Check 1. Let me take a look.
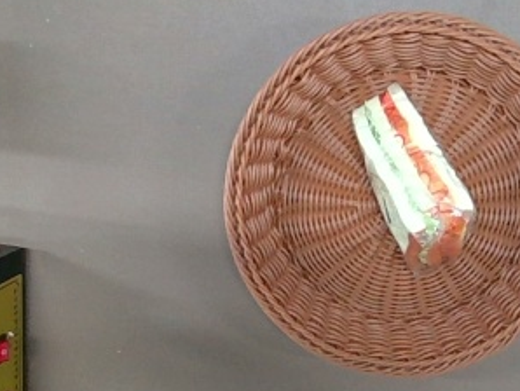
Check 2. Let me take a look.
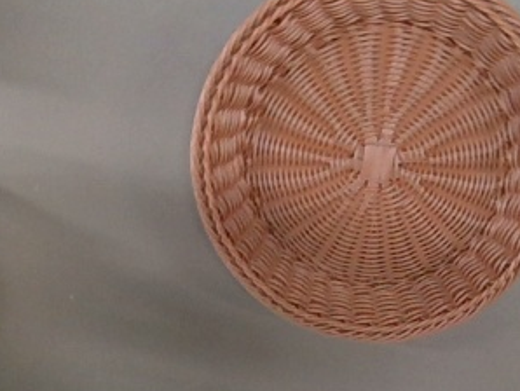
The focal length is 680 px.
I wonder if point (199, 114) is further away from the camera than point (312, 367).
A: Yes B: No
B
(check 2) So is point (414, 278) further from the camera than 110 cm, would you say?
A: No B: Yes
A
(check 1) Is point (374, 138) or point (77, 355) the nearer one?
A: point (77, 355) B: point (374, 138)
B
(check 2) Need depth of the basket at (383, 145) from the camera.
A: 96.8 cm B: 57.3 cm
B
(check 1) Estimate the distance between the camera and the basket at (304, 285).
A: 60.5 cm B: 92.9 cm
A
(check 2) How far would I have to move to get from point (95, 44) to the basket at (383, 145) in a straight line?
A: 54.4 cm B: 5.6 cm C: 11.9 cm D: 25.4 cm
D
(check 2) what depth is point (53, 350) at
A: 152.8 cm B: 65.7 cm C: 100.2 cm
B
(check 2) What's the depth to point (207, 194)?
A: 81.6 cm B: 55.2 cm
B
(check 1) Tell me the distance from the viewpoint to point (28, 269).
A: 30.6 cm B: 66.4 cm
B
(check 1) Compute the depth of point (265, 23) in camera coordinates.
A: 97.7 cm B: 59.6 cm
B
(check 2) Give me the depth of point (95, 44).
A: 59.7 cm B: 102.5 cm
A
